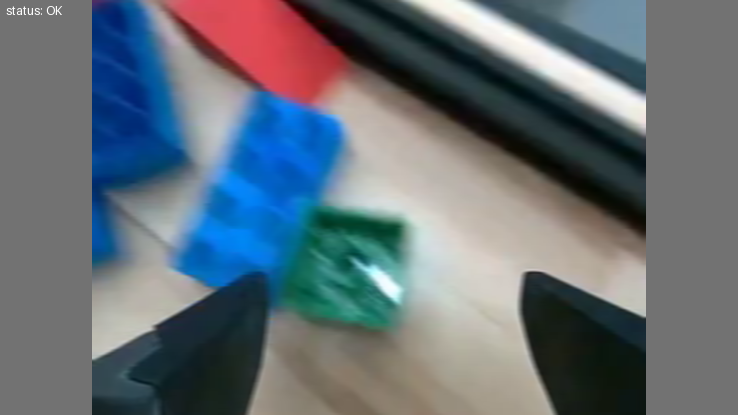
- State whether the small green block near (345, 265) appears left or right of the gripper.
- It's left for the small green block near (345, 265).
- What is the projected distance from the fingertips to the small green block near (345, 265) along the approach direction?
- I'd say 2.5cm.
